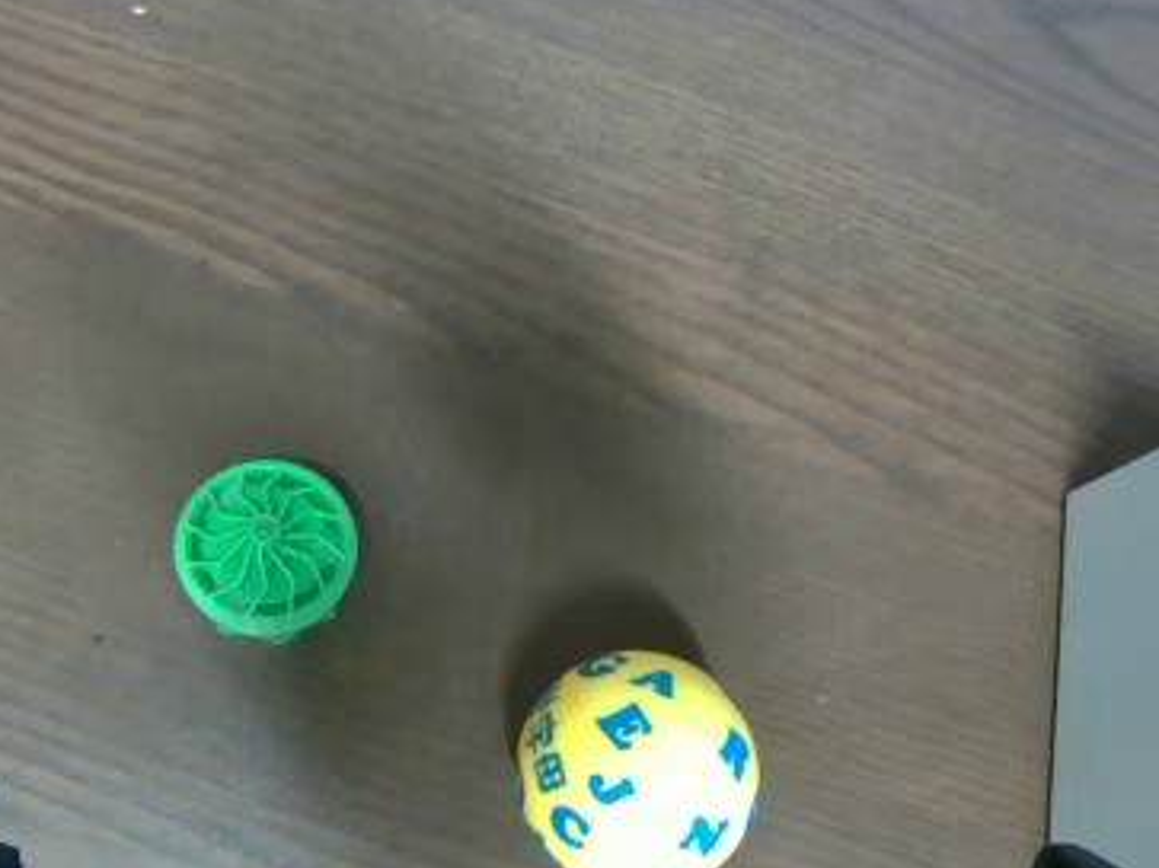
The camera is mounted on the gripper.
In the camera's view, which way would the green round toy at 266,521 need to slide to line up with the yellow toy at 636,741: right or left?
[A] left [B] right
B
Filling the blank in 'the yellow toy at 636,741 is to the ___ of the green round toy at 266,521', which word makes it true, right or left?
[A] left [B] right
B
